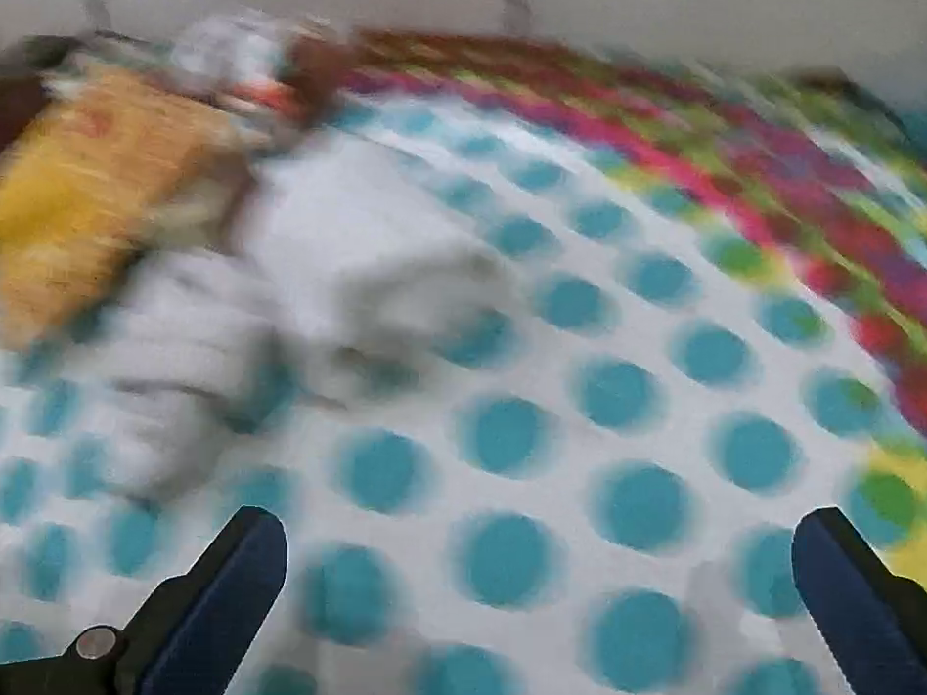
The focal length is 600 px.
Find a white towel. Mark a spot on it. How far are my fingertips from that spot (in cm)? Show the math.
Where the fingertips would meet: at (544, 505), depth ≈ 12.9 cm
White towel: at (370, 269), depth ≈ 13.8 cm
Ahead = object depth − fingertip depth = 13.8 − 12.9 = 0.9 cm
Right of the fingertips ≈ -4.1 cm
Down from the fingertips ≈ -5.3 cm
Straight-line distance = √(ahead² + right² + down²) = √(0.9² + (-4.1)² + (-5.3)²) = 6.8 cm
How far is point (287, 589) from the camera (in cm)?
12.6
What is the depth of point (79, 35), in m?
0.391
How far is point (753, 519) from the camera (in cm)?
14.0
